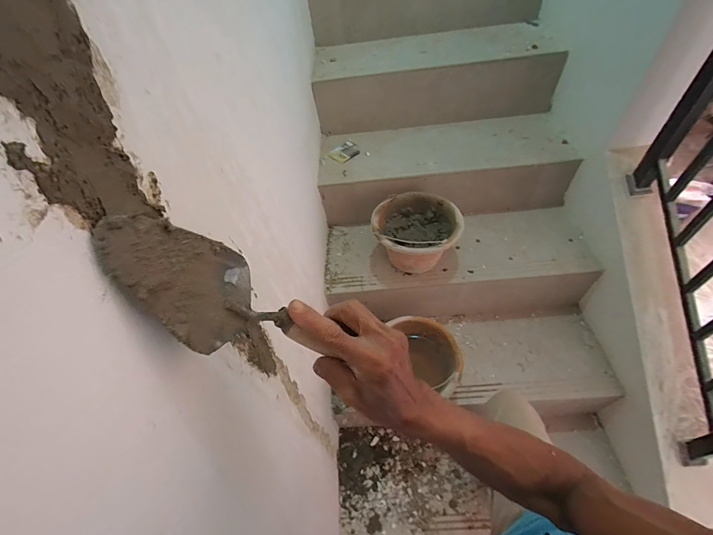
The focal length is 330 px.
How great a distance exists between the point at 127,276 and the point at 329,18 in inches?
49.22

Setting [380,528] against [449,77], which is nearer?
[380,528]

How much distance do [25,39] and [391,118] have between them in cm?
109.3

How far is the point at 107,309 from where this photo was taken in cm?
20.9

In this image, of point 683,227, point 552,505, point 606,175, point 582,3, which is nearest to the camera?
point 552,505

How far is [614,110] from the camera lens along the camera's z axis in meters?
0.791

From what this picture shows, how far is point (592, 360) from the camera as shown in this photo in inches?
38.53

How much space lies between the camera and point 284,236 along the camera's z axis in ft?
2.040

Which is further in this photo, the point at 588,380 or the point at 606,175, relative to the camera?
the point at 588,380

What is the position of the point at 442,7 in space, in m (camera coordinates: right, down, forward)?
(0.305, -0.921, 1.163)

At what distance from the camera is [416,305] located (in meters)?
1.066

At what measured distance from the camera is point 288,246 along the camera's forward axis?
0.640 m

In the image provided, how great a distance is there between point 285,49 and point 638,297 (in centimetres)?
108.9

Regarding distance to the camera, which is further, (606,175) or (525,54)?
(525,54)

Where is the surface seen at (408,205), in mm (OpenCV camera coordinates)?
(160, -190, 1005)

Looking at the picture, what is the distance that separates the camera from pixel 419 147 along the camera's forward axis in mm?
1074

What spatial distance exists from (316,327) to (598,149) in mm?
943

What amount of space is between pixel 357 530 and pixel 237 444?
2.549ft

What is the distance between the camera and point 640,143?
2.692ft

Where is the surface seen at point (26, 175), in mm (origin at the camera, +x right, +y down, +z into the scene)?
(-167, -47, 166)

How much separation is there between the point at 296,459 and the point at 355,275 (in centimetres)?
55.9

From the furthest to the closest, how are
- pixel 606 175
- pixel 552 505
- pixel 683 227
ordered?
pixel 683 227, pixel 606 175, pixel 552 505

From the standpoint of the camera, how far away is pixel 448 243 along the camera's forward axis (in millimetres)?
916
